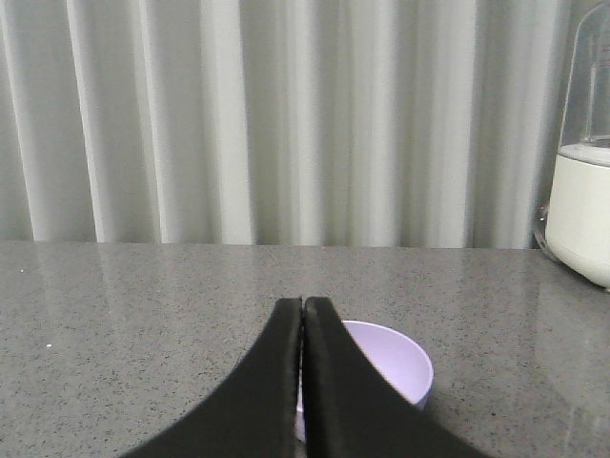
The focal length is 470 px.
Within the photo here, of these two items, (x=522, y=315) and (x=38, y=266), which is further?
(x=38, y=266)

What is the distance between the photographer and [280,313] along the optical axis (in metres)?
0.11

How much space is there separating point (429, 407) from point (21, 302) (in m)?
0.53

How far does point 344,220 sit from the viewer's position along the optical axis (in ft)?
2.71

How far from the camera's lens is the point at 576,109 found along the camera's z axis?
0.69 metres

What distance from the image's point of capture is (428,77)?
748 mm

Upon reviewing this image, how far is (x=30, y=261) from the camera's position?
0.77 m

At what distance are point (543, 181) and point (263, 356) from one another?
77.5cm

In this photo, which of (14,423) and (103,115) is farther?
(103,115)

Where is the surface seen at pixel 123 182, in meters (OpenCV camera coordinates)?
(-0.328, -0.056, 0.859)

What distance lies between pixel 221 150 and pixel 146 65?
0.18 m

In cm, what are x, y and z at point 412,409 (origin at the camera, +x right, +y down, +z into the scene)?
(1.6, 3.0, 7.2)

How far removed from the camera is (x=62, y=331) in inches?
21.60

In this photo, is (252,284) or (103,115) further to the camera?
(103,115)

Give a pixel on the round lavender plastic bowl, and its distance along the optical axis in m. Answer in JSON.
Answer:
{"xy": [391, 364], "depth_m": 0.411}

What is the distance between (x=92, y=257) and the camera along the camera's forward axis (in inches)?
30.90

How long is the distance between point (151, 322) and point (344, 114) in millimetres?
440

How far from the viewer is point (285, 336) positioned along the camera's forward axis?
0.09 m
